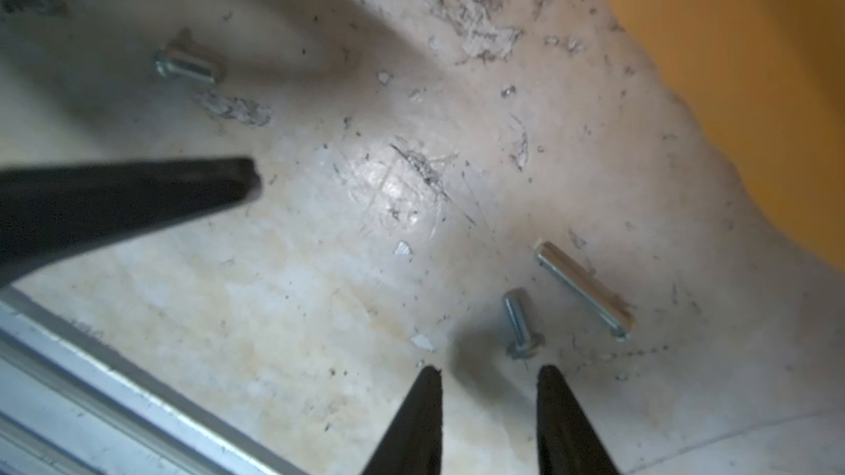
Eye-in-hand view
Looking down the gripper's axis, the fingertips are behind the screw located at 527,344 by 1.0 centimetres.
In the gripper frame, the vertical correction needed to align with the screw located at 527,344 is 0.5 centimetres up.
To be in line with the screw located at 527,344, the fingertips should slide 1.7 centimetres right.
